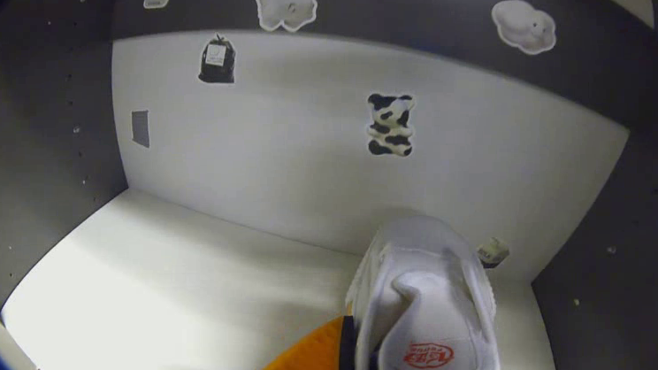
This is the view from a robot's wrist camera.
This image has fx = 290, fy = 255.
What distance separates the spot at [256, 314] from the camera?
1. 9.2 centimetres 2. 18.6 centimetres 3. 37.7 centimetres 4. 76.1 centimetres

2. 18.6 centimetres

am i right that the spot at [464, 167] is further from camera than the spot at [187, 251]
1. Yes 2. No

2. No

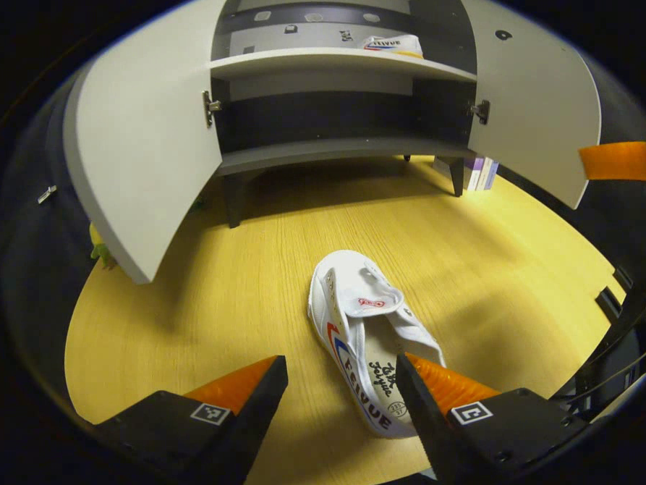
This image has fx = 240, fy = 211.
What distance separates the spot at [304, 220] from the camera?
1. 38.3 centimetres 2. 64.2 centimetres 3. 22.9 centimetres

1. 38.3 centimetres

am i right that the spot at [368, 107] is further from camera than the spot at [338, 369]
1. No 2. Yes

2. Yes

